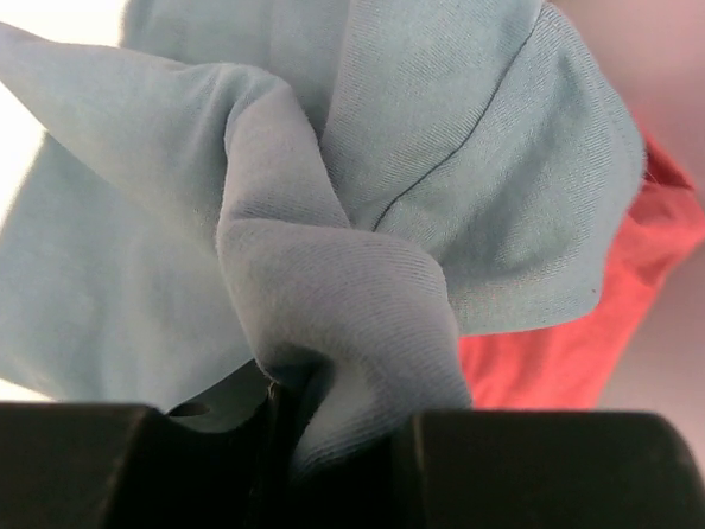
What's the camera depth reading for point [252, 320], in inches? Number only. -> 3.4
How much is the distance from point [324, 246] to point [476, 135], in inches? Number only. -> 2.4
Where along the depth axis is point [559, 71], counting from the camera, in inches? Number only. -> 4.3
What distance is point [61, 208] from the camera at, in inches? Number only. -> 8.0
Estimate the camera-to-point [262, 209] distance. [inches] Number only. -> 3.9
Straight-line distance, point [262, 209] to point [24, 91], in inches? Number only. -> 4.2
